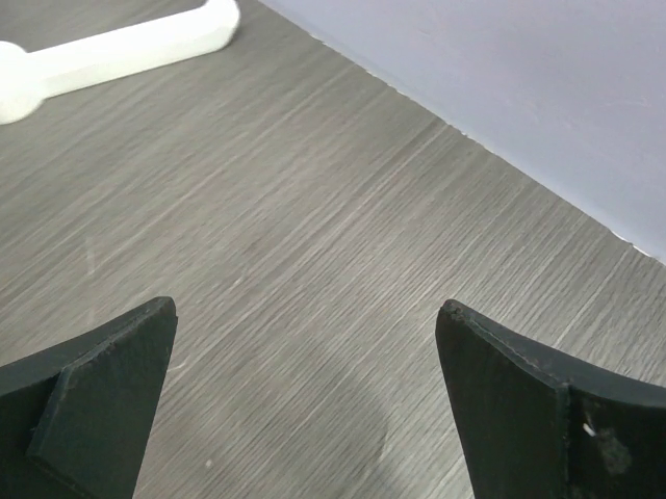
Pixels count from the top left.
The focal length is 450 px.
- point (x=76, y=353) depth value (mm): 94
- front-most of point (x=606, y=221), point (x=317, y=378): point (x=317, y=378)
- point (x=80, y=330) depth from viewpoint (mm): 250
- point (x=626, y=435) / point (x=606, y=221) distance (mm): 262
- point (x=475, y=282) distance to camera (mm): 265
